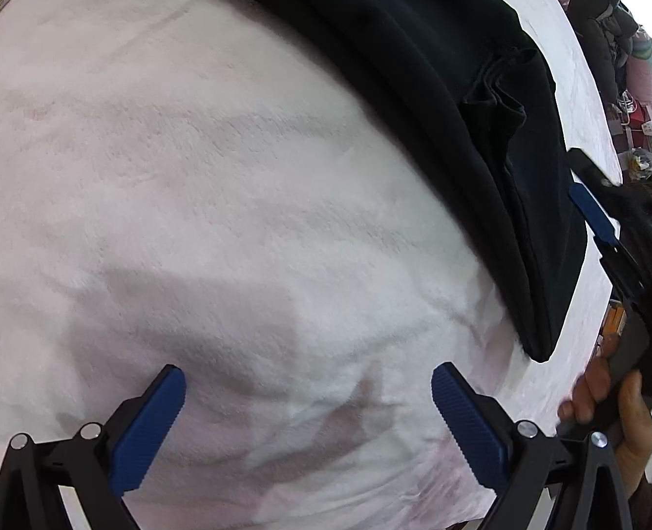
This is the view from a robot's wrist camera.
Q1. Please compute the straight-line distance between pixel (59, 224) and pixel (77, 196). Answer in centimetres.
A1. 1.4 cm

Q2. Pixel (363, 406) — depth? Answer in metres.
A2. 0.163 m

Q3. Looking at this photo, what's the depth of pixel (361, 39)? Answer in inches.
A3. 4.4 in

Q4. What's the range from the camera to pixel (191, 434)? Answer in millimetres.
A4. 116 mm

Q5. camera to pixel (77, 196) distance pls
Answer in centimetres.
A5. 8.7 cm

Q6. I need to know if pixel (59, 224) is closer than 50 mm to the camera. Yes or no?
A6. no

